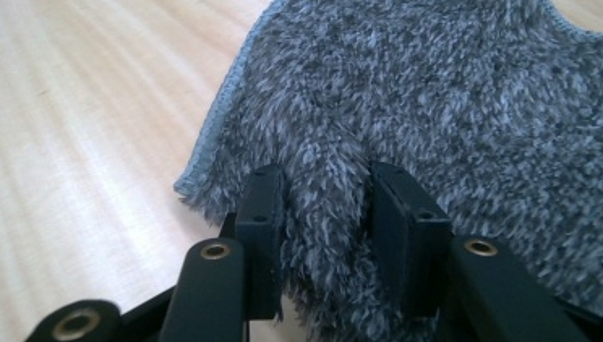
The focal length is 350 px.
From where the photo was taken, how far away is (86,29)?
0.148 meters

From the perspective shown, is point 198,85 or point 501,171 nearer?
point 501,171

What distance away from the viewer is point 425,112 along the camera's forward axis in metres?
0.120

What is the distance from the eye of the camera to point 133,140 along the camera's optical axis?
127 millimetres

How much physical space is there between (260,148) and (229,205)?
0.019 meters

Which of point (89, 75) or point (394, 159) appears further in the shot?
point (89, 75)

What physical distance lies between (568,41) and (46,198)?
19.6cm

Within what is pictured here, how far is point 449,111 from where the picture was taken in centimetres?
12.0

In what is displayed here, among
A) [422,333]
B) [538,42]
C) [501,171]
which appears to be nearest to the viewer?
[422,333]

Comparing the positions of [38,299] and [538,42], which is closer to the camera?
[38,299]

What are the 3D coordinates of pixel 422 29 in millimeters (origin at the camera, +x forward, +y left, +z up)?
(141, -49, 57)

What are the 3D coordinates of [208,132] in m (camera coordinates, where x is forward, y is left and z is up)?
(0.108, 0.029, 0.012)

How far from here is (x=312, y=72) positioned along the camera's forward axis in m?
0.119

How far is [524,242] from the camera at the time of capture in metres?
0.095

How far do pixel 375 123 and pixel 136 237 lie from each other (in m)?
0.086

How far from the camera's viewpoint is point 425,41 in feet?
0.454

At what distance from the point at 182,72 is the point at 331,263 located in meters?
0.098

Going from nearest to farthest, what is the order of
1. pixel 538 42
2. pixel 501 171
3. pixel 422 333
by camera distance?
1. pixel 422 333
2. pixel 501 171
3. pixel 538 42

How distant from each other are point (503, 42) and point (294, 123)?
9.3cm

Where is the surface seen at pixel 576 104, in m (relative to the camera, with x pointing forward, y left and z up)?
(0.116, -0.091, 0.022)

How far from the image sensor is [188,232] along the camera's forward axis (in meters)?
0.110

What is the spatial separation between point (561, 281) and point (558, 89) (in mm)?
67

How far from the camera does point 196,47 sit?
0.144 metres
